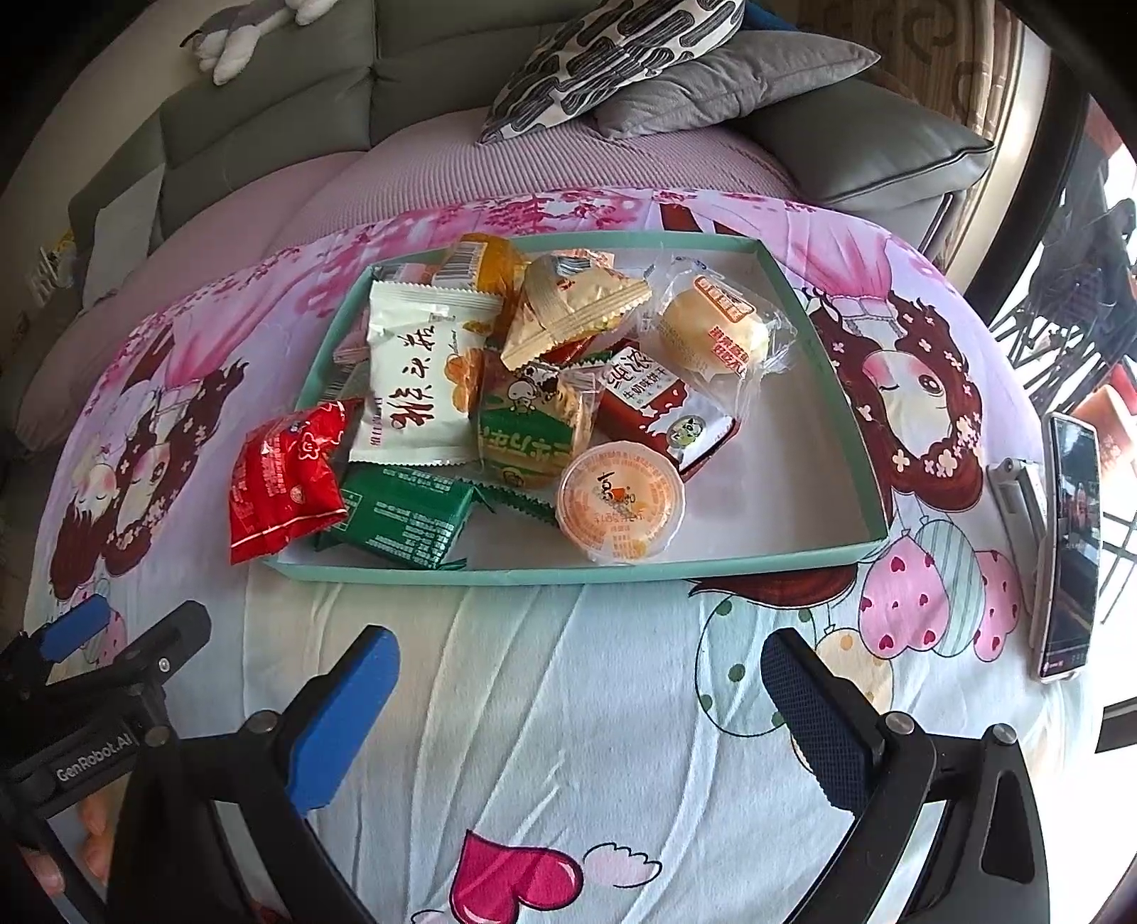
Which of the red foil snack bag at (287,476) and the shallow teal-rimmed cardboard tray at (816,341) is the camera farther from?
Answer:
the shallow teal-rimmed cardboard tray
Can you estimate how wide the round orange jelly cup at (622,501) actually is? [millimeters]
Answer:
approximately 48 millimeters
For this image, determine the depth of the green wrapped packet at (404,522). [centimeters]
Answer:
approximately 17.4 centimeters
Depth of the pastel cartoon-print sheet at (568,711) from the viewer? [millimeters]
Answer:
approximately 160 millimeters
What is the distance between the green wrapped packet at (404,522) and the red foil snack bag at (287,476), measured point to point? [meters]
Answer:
approximately 0.058 meters
